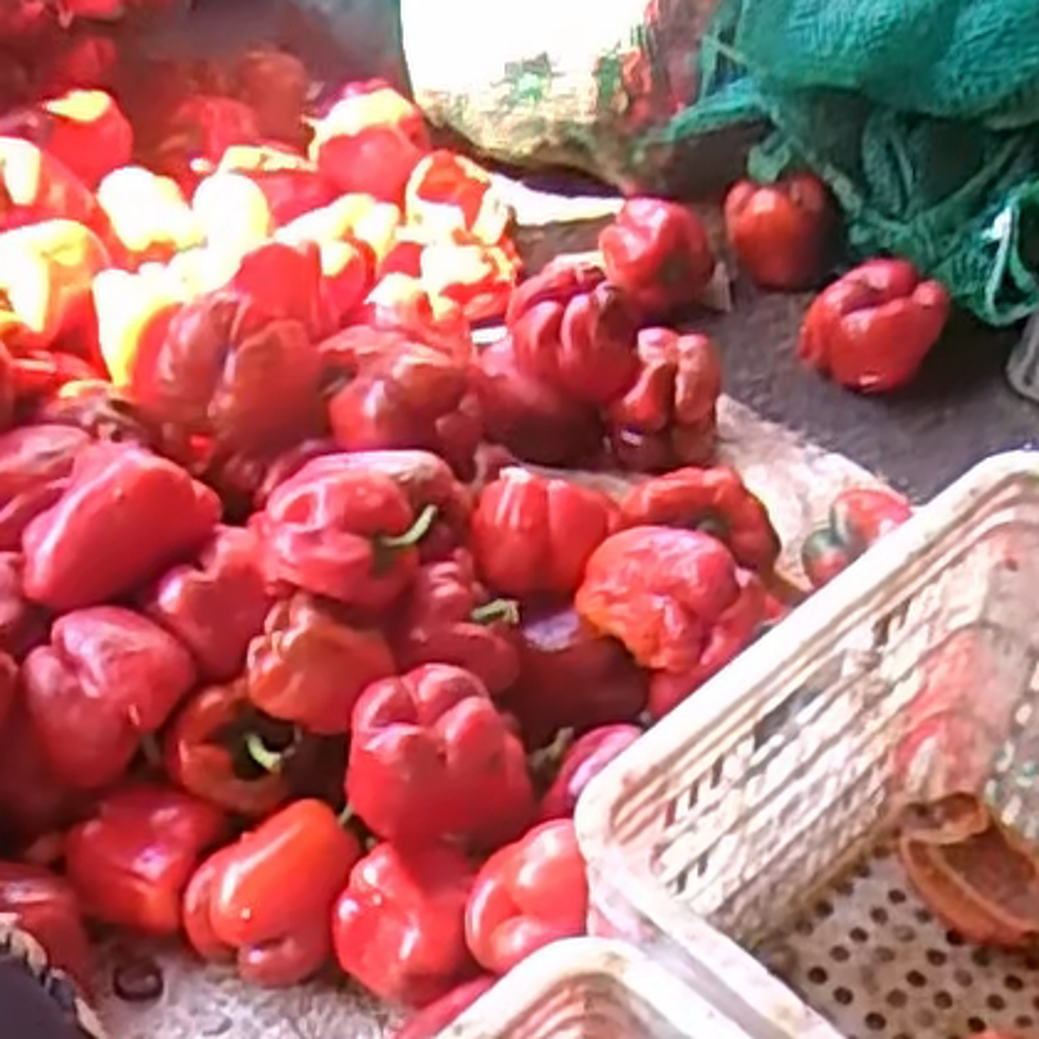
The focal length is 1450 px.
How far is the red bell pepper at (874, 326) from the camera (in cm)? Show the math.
Edge pixels: (913, 265), (839, 387)
True size ≈ 11.8 cm
Size in pixels = √((913 - 839)² + (387 - 265)²) = 143 px
Depth = focal length × true size / size in pixels = 1450 × 11.8 / 143 = 119.7 cm
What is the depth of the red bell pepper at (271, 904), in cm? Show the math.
Edge pixels: (287, 805), (287, 987)
True size ≈ 11.0 cm
Size in pixels = 987 - 805 = 182 px
Depth = focal length × true size / size in pixels = 1450 × 11.0 / 182 = 87.6 cm
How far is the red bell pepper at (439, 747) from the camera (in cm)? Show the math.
Edge pixels: (343, 779), (532, 780)
True size ≈ 11.0 cm
Size in pixels = √((532 - 343)² + (780 - 779)²) = 189 px
Depth = focal length × true size / size in pixels = 1450 × 11.0 / 189 = 84.4 cm
